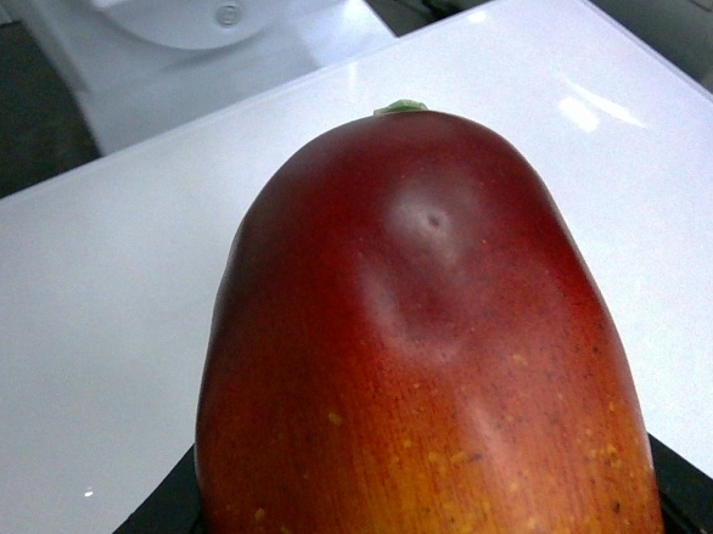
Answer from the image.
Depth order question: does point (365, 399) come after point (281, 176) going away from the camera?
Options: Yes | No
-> No
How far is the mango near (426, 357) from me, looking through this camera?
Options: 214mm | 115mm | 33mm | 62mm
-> 62mm
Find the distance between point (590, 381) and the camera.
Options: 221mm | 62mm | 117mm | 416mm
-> 62mm
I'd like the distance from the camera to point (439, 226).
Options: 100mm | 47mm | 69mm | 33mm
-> 69mm
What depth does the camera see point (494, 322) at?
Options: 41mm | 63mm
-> 63mm
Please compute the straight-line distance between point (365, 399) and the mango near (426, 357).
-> 9mm
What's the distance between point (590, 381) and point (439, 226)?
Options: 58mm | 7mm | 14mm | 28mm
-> 28mm
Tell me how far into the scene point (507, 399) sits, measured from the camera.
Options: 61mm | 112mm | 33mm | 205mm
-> 61mm
